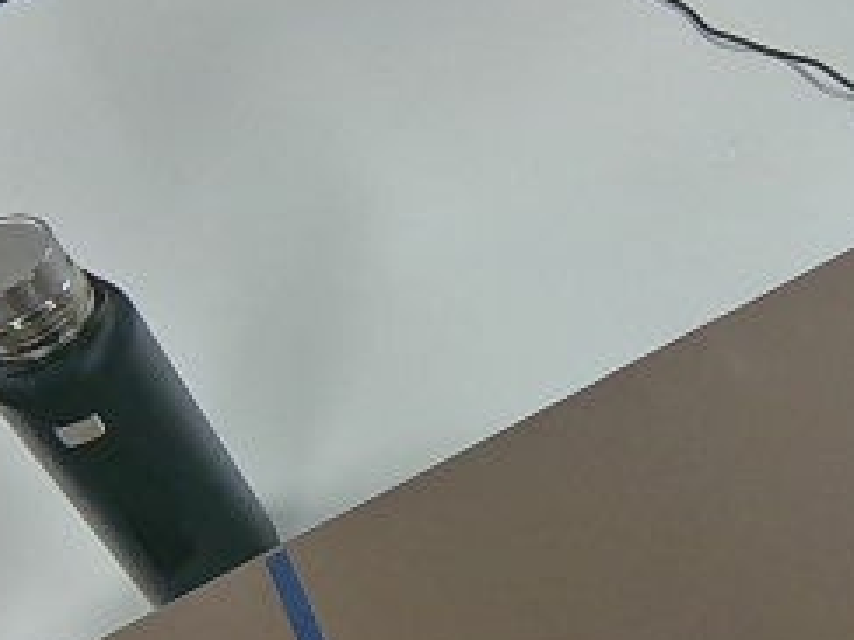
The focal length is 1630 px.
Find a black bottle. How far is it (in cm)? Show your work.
Position in the image: (75, 365)
Edge pixels: (31, 449), (165, 360)
Size in pixels = √((165 − 31)² + (449 − 360)²) = 161 px
Physical size ≈ 6.5 cm
Depth = focal length × physical size ÷ size in pixels = 1630 × 6.5 ÷ 161 = 65.8 cm
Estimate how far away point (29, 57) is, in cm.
115.3
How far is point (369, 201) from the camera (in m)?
0.979
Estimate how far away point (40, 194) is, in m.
1.049
